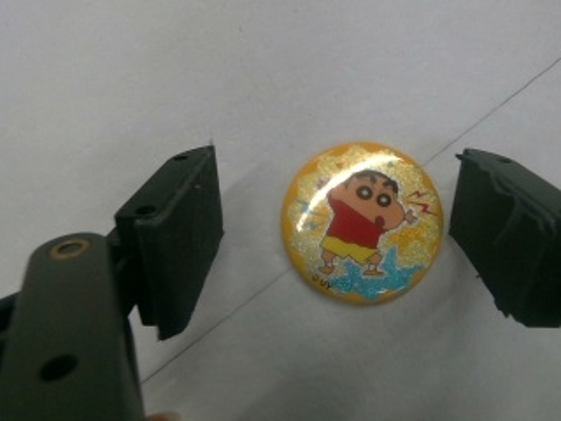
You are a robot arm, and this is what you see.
Give me the direct distance from the cartoon badge seen at (362, 221) to pixel (549, 100). [cm]
roughly 6.6cm
Taking pixel (512, 371) as the reference, how far behind it is pixel (114, 93) in depth, in cm?
roughly 2.8cm
At what distance from the camera does the cartoon badge seen at (362, 221) appear, in cm?
roughly 9.9cm
Checking: how far is pixel (258, 120) from my camera right now, in cm?
roughly 11.4cm
Depth of pixel (460, 109) from the viewer, in cm?
roughly 10.6cm
If you measured straight from pixel (512, 371) to pixel (460, 109) with a ruler, what would you get, in cm?
roughly 7.3cm
I need to know: is pixel (549, 100) over 5cm from the camera?
yes
Give me the range from the camera to pixel (209, 330). [cm]
roughly 10.7cm
